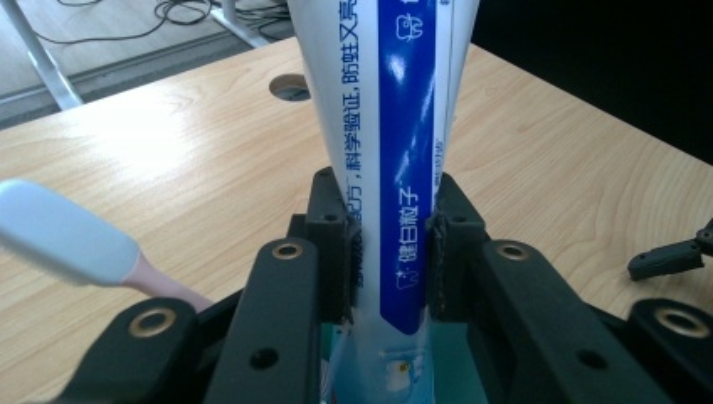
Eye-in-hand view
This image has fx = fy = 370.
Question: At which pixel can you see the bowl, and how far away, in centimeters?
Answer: bowl not found

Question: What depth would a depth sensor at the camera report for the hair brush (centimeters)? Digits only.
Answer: 7.4

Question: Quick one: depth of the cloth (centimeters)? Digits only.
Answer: no cloth in this image

